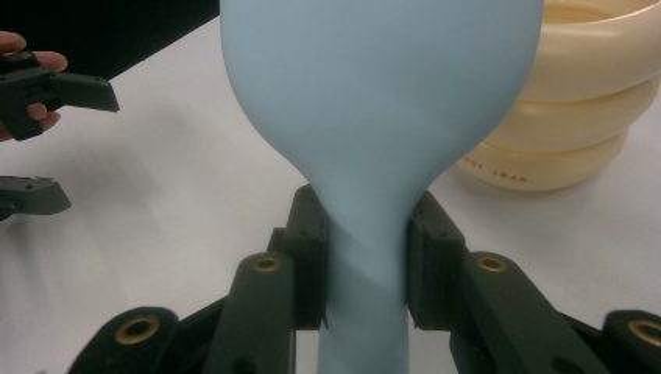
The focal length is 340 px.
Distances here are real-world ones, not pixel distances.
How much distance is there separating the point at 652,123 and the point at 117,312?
14.04 inches

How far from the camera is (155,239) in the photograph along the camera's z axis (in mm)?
243

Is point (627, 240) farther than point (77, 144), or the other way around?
point (77, 144)

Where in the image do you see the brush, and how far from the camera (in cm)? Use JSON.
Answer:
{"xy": [373, 94], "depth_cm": 6.9}

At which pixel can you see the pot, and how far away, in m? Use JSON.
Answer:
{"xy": [577, 117], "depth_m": 0.150}

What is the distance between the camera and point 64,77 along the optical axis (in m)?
0.240

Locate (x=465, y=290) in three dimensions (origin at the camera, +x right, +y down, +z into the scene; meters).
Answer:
(0.027, 0.020, 0.067)

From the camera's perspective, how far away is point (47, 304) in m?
0.228

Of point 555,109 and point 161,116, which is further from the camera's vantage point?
point 161,116

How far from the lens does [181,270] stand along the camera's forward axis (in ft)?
0.728

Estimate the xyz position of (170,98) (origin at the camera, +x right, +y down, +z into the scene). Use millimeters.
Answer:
(-168, -93, 355)

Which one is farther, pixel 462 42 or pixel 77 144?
pixel 77 144

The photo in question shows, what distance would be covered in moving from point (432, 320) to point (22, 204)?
0.218 m

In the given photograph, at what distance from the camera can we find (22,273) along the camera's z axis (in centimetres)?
25.0

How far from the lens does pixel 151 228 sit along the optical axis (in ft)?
0.820

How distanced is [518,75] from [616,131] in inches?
5.13

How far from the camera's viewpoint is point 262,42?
2.72 inches

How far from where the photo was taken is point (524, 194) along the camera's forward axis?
0.659 feet

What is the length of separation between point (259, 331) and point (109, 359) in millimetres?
22
